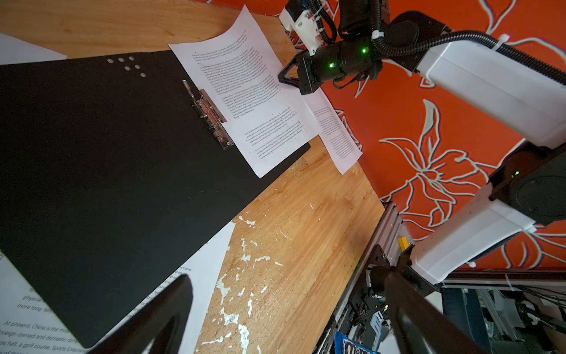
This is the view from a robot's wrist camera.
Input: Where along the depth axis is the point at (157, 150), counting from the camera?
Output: Approximately 30.5 cm.
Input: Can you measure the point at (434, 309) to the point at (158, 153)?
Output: 35.0 cm or so.
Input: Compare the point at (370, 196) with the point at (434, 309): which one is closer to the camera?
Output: I'd say the point at (434, 309).
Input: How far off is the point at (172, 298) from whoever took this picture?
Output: Roughly 7.9 cm from the viewpoint.
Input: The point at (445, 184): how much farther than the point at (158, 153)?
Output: 30.3 cm.
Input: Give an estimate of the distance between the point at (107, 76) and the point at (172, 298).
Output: The distance is about 36.0 cm.
